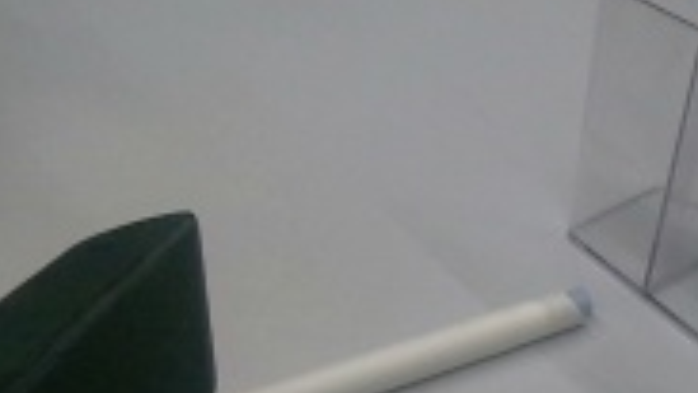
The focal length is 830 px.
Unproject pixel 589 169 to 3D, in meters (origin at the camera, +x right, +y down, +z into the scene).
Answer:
(0.085, -0.009, 0.283)

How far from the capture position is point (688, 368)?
0.25 m

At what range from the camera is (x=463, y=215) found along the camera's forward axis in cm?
31.8

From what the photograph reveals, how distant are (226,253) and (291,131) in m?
0.08

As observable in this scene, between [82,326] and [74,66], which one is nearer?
[82,326]

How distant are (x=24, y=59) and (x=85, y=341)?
14.95 inches

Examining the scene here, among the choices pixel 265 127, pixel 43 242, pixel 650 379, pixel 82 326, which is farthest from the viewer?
pixel 265 127

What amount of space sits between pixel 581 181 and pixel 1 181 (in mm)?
218

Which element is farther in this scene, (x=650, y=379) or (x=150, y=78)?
(x=150, y=78)

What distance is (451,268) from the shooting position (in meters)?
0.29

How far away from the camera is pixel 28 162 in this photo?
35.0 cm

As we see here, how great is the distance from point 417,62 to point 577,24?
105mm

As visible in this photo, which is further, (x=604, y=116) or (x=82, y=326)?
(x=604, y=116)

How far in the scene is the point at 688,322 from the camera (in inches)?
10.33

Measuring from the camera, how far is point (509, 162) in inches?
13.64

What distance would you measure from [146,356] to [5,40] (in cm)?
39.3

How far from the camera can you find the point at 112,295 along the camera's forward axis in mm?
74

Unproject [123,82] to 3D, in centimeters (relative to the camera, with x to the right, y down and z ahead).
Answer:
(-10.0, -5.3, 40.3)

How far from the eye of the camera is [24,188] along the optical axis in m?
0.34

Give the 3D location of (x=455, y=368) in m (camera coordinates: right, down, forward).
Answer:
(0.033, 0.053, 0.254)

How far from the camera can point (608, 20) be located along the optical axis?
0.810ft

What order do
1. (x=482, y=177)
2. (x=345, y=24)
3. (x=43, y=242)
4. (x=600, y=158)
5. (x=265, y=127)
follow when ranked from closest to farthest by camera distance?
(x=600, y=158)
(x=43, y=242)
(x=482, y=177)
(x=265, y=127)
(x=345, y=24)

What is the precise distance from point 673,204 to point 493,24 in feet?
0.75
